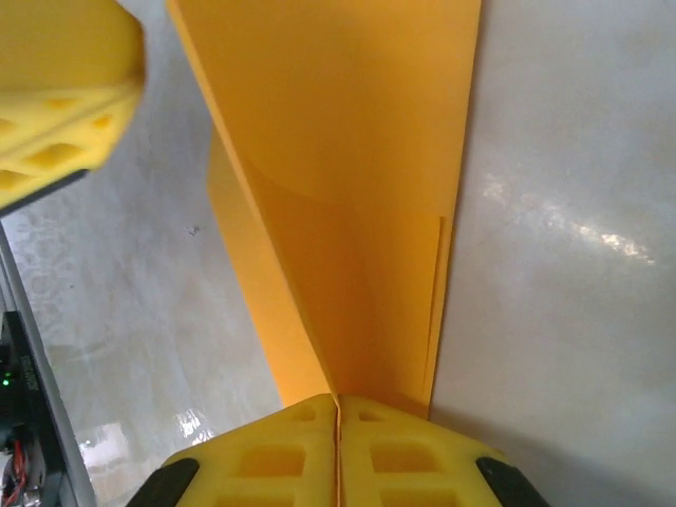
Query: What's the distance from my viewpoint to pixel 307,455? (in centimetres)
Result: The camera is 6.6 centimetres from pixel 307,455.
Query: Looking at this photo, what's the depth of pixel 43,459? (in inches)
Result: Approximately 10.8 inches.
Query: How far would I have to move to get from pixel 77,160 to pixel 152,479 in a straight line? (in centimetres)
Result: About 7.1 centimetres, straight-line.
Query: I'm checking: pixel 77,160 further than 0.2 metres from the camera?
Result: No
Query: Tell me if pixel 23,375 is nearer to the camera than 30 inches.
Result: Yes
